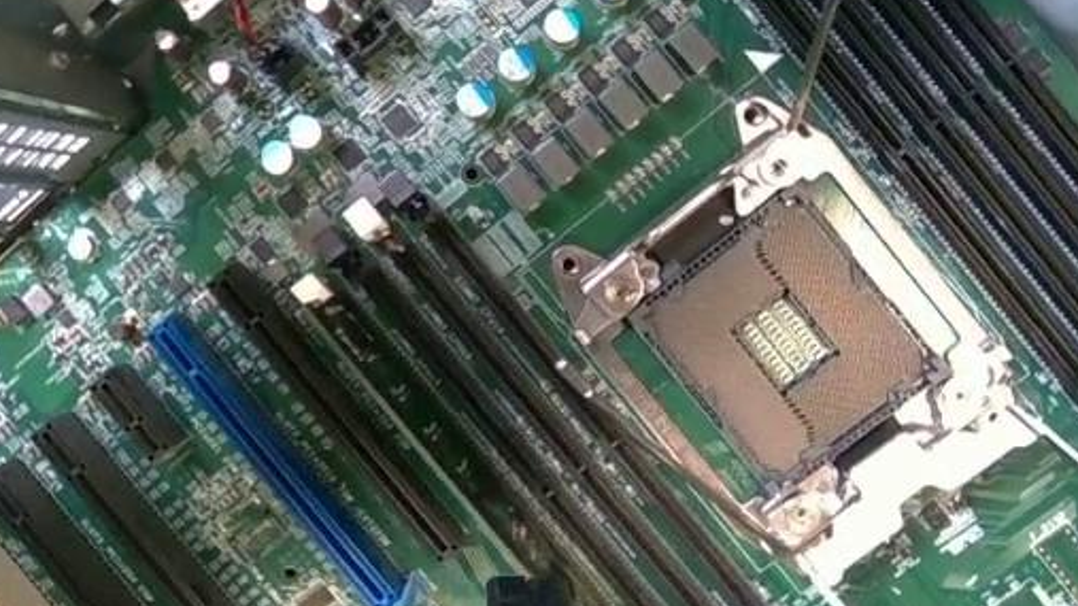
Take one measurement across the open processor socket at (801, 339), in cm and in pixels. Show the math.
Actual size: about 6.4 cm
Opposite edges: (711, 412), (920, 244)
Size in the image = sqrt((920 - 711)^2 + (412 - 244)^2) = 268 px
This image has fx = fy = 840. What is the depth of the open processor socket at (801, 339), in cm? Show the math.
Distance = focal length * actual size / size in the image = 840 * 6.4 / 268 = 20.1 cm
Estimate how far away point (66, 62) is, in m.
0.188
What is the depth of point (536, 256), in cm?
20.7
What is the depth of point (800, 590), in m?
0.209
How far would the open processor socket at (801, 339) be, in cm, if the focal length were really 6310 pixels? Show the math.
Distance = focal length * actual size / size in the image = 6310 * 6.4 / 268 = 150.7 cm
